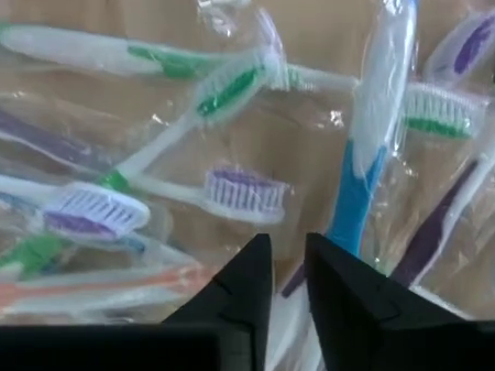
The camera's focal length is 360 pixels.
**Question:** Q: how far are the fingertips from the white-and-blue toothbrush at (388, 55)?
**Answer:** 0.069m

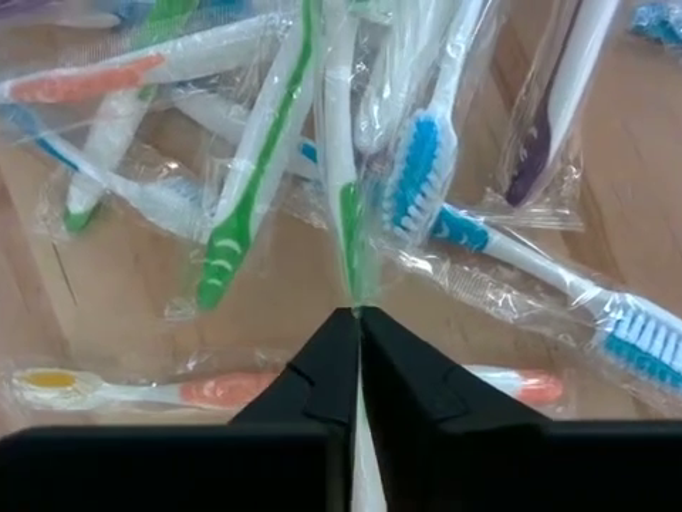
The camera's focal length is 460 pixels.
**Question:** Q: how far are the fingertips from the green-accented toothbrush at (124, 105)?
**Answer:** 0.104m

